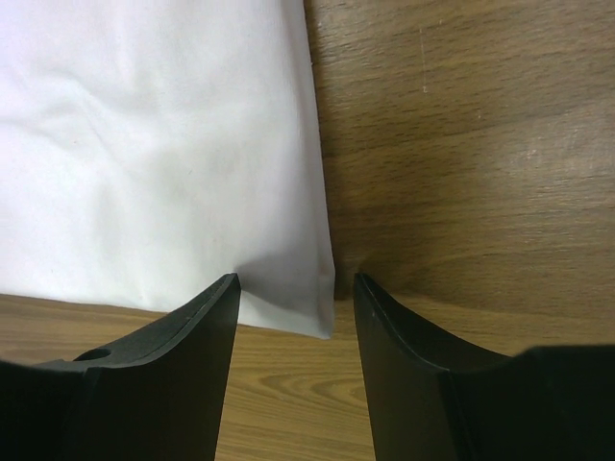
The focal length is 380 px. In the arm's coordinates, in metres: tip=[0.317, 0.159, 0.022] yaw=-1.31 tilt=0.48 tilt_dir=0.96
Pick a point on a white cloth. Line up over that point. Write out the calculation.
White cloth: at (160, 163)
Spot straight below the gripper: (294, 282)
Gap right in the image ≈ -0.054 m
Gap up in the image ≈ 0.043 m
Image right, in the arm's axes = (cos(yaw), sin(yaw)) = (cos(-1.31), sin(-1.31)) = (0.258, -0.966)
Image up, in the arm's axes = (-sin(yaw), cos(yaw)) = (0.966, 0.258)
Move = gap right * image right + gap up * image up = -0.054 * (0.258, -0.966) + 0.043 * (0.966, 0.258) = (0.028, 0.063) m
Goal = tip + move = (0.317, 0.159) + (0.028, 0.063) = (0.345, 0.222) m
Length of the move = sqrt(0.028^2 + 0.063^2) = 0.069 m
Lined up already (within 0.02 m)? 0.069 >= 0.02, so no
